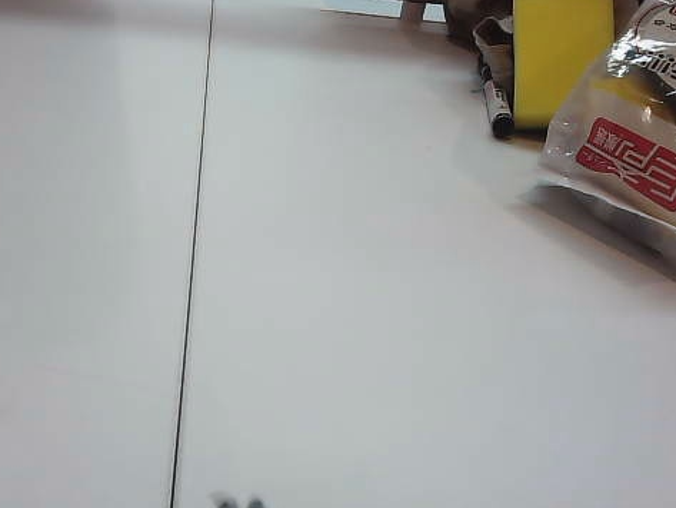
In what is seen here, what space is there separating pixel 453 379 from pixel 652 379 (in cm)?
9.6

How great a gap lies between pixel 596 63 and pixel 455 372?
228mm

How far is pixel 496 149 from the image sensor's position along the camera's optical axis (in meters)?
0.47

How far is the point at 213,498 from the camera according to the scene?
21.9 cm

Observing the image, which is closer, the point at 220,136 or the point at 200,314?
the point at 200,314

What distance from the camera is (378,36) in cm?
62.4

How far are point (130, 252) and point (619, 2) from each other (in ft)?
1.32

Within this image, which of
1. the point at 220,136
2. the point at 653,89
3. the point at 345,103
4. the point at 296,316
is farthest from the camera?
the point at 345,103

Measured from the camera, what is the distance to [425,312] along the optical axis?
0.32m

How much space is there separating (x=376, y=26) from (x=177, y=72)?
23.9 cm

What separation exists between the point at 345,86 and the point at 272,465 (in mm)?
354

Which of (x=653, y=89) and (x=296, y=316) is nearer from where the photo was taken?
(x=296, y=316)

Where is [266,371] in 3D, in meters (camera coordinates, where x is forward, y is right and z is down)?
(0.268, -0.030, 0.049)

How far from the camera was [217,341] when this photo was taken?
0.28 m

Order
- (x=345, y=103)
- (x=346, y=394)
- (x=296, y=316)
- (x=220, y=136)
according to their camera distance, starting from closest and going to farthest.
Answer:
(x=346, y=394) → (x=296, y=316) → (x=220, y=136) → (x=345, y=103)

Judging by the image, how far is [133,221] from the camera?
334 millimetres

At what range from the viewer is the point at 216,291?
0.30m

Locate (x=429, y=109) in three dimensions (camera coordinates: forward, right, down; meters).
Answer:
(0.508, 0.070, -0.112)

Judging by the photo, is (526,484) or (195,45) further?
(195,45)

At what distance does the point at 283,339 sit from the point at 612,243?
0.719 feet

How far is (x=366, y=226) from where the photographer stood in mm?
366

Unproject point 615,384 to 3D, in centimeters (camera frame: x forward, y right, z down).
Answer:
(29.8, 12.3, 5.8)

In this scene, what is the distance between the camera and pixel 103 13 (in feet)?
1.85
